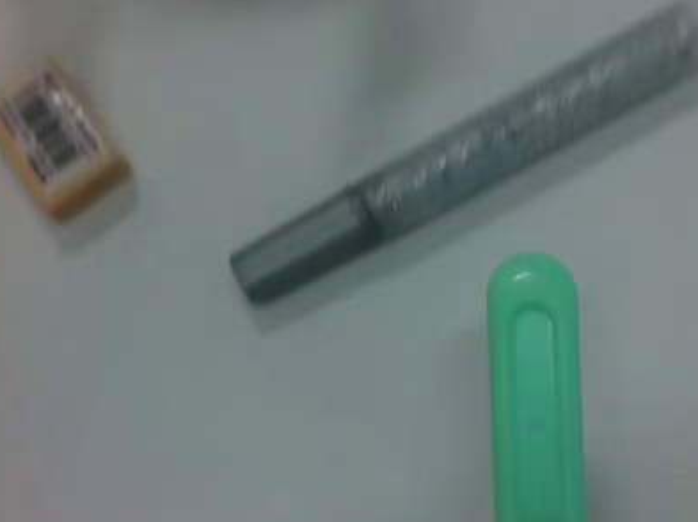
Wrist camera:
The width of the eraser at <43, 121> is 0.9 inches.
